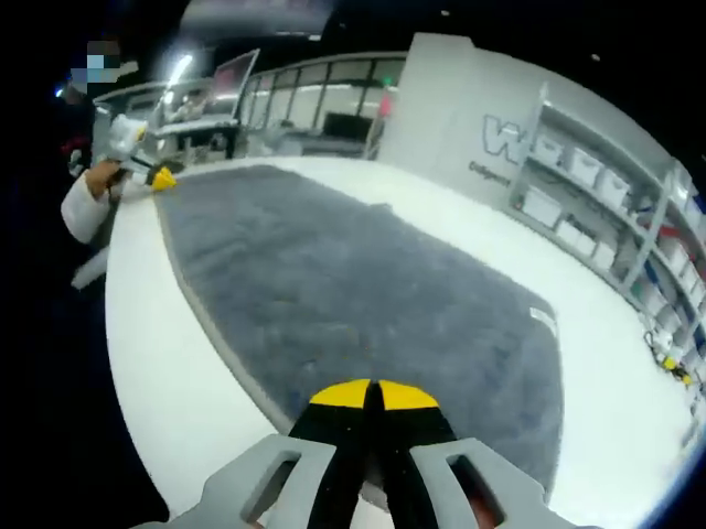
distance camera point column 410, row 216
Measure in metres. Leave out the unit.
0.433
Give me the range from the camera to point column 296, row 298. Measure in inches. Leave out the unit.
7.0
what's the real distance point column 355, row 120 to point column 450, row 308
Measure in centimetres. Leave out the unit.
355.0
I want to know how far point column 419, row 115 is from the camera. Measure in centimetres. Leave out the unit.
227.4
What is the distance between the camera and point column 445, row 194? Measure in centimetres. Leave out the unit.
77.9
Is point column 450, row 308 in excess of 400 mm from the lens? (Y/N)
N.
